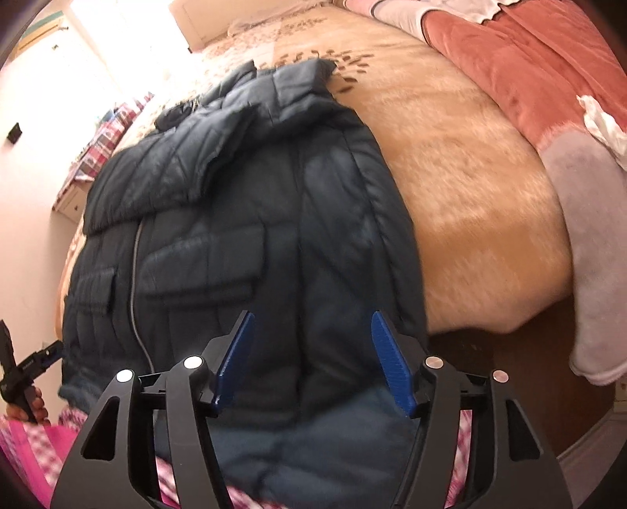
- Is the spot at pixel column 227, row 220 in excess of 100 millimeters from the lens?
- Yes.
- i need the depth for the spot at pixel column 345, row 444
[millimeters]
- Approx. 119 millimeters.
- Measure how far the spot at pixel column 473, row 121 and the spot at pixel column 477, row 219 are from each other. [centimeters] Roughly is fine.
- Approx. 15 centimeters.
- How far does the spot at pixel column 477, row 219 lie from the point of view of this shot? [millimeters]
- Approx. 161 millimeters.
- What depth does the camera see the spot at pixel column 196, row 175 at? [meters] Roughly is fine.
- Approx. 0.21 meters.
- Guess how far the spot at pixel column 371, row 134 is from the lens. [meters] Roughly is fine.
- Approx. 0.21 meters.
